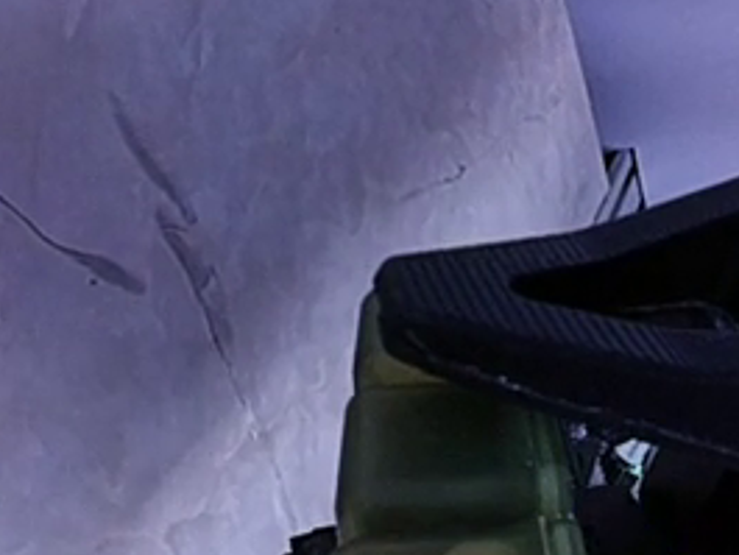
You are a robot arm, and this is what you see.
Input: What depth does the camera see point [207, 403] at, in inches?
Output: 10
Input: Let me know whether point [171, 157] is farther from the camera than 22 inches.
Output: no
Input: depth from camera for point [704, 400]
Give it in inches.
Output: 4
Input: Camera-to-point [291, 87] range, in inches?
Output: 12
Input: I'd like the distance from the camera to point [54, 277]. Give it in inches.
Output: 8
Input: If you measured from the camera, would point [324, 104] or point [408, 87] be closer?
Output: point [324, 104]
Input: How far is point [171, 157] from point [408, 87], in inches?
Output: 6
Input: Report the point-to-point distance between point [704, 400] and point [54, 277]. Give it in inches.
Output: 6
